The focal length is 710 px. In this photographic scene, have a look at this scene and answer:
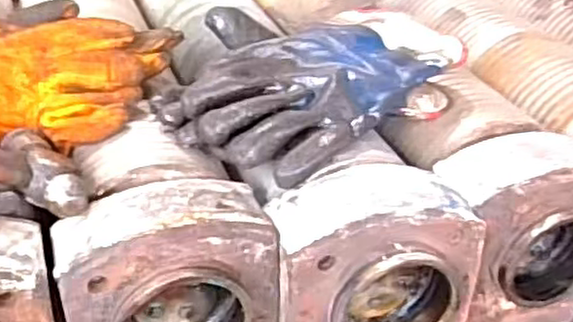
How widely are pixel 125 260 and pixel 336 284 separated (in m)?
0.157

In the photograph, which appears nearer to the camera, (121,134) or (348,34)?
(121,134)

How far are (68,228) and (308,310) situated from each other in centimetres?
19.0

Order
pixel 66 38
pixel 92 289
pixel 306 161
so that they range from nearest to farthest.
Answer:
pixel 92 289
pixel 306 161
pixel 66 38

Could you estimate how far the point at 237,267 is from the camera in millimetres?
526

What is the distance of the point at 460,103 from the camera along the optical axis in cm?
67.7

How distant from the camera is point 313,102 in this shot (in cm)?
60.9

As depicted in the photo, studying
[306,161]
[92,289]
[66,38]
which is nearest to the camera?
[92,289]

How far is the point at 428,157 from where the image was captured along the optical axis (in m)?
0.654

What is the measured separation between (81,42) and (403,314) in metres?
0.374

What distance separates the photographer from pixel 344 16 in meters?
0.723

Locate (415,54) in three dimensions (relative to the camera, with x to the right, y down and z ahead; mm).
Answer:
(120, -100, 676)

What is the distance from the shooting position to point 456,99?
2.230 feet

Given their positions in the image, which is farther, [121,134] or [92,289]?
[121,134]

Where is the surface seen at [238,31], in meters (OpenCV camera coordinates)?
(-0.046, -0.122, 0.676)

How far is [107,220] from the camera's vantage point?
20.42 inches

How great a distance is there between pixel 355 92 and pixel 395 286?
168 millimetres

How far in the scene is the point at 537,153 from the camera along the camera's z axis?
0.643 m

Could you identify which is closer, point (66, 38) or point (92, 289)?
point (92, 289)

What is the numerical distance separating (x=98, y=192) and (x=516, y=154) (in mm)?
363

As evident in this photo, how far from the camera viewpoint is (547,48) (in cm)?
81.1

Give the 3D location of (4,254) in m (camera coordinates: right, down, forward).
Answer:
(-0.193, 0.064, 0.482)

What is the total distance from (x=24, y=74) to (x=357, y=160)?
1.028 ft
